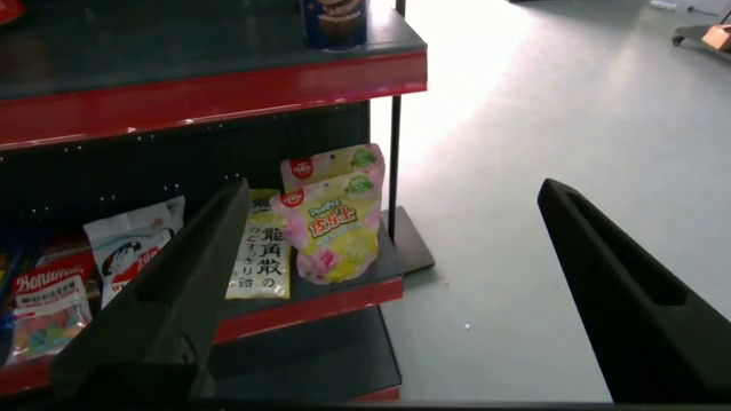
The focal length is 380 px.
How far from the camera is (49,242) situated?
0.728 m

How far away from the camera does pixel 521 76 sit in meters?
2.400

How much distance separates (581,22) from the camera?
3036 mm

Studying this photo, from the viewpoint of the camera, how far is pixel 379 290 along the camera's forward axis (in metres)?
0.693

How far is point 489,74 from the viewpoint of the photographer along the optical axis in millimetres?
2408

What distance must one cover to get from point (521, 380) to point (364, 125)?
0.898 metres

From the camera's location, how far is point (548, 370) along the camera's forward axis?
113.9 centimetres

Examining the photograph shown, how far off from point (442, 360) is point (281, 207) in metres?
0.841

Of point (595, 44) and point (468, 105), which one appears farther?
point (595, 44)

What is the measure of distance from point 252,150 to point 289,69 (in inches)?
17.97

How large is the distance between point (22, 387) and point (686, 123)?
2.884m

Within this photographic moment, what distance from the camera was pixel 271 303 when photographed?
0.649m

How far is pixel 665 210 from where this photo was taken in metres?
1.635

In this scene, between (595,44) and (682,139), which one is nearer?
(682,139)

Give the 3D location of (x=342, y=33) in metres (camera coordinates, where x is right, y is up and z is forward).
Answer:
(-0.022, 0.164, 0.358)

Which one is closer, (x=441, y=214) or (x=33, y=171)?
(x=33, y=171)

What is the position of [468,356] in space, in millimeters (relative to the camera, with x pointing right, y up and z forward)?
(320, -470, 1164)

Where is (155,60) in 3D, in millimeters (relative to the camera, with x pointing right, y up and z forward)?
(-204, 141, 360)

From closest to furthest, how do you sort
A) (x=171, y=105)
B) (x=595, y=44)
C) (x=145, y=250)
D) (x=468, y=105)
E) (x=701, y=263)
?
(x=171, y=105), (x=145, y=250), (x=701, y=263), (x=468, y=105), (x=595, y=44)

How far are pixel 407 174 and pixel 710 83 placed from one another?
2211 mm

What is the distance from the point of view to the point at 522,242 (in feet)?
4.863

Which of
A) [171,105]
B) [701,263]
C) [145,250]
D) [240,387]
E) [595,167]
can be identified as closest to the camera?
[171,105]

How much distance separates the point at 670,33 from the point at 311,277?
12.047ft
